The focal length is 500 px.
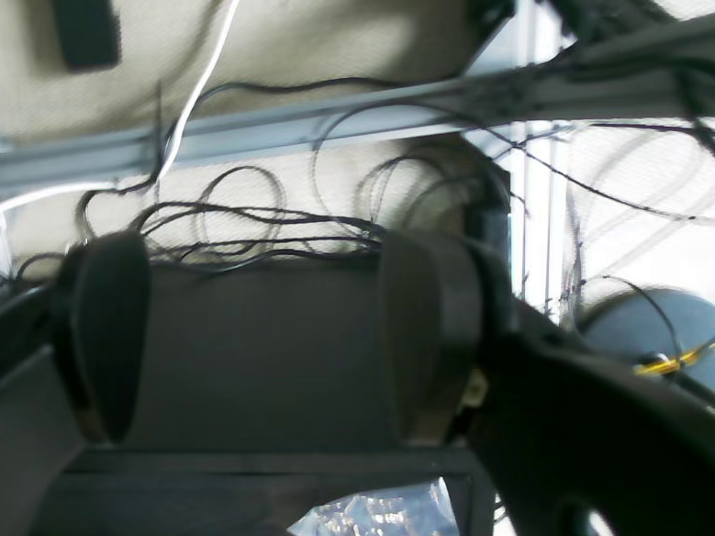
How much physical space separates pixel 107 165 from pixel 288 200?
0.259 metres

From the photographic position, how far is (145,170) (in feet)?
2.155

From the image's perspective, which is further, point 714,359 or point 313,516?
point 714,359

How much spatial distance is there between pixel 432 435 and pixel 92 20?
73.1cm

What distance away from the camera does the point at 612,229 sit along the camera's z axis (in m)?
0.753

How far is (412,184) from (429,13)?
0.211 metres

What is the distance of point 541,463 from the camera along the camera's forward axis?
0.257 feet

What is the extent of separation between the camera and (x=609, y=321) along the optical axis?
30.22 inches

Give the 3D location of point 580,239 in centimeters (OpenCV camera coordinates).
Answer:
(30.3, -3.8, 75.2)

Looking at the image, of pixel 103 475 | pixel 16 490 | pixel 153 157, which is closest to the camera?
pixel 16 490

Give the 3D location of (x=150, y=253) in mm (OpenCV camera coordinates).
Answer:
(-321, -23, 736)

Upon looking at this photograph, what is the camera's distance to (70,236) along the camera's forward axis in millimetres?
732

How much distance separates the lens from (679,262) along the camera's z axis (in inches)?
30.09

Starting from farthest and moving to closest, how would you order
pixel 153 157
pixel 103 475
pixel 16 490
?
pixel 153 157 > pixel 103 475 > pixel 16 490

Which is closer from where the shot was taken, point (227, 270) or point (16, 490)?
point (16, 490)

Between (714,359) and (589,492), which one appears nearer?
(589,492)

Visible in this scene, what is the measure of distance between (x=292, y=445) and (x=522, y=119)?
1.595 ft

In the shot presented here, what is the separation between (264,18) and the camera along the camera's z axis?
65.2cm

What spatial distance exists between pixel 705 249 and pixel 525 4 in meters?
0.434

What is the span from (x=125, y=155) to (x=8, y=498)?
0.674 m

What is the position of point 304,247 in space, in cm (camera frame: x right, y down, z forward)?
(-8.2, -3.0, 74.1)

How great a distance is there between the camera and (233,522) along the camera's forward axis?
11.72 inches

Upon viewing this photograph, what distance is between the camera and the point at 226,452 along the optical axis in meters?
0.287
